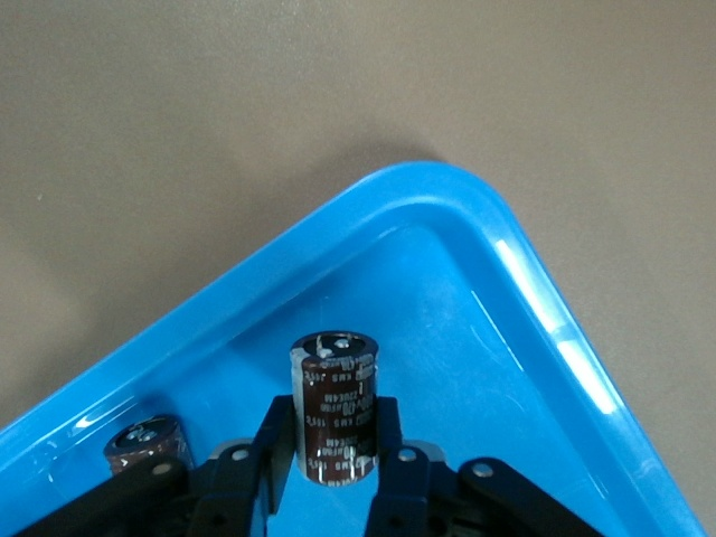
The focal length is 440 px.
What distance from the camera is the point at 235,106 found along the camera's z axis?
16.8cm

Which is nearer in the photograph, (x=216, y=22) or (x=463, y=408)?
(x=216, y=22)

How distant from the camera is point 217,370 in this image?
0.615ft

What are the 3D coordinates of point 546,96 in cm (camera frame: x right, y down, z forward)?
(7.0, -6.7, 16.3)

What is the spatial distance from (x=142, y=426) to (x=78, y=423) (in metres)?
0.025

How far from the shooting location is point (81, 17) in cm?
16.2

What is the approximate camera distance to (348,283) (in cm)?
17.7

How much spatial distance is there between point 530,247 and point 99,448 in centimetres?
20.3

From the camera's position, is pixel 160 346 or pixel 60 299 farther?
pixel 60 299

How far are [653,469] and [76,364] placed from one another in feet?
0.795

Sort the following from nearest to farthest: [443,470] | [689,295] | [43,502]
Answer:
[443,470] → [689,295] → [43,502]

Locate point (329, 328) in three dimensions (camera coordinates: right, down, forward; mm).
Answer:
(-13, 23, 181)

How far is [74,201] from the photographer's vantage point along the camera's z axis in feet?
0.584

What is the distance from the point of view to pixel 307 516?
0.204 meters

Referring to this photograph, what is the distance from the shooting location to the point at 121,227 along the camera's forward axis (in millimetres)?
180

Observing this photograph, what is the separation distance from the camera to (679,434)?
0.191m

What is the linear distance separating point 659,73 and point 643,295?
86 millimetres

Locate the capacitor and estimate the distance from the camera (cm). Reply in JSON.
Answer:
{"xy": [332, 404], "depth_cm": 14.1}
